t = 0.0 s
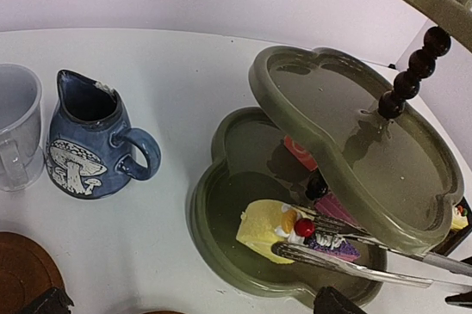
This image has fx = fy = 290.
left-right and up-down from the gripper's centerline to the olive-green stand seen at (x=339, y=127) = 12 centimetres right, 2 centimetres up
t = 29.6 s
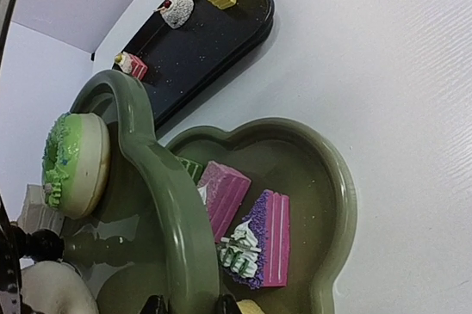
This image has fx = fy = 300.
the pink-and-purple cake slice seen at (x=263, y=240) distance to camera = 20 centimetres
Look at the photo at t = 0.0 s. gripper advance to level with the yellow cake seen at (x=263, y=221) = 13 centimetres
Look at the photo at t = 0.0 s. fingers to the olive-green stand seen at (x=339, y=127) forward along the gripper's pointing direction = 14 centimetres
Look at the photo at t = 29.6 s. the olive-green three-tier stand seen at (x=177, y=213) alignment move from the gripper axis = 1 centimetre left, 3 centimetres up
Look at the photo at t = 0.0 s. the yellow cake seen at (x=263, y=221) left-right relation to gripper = Right
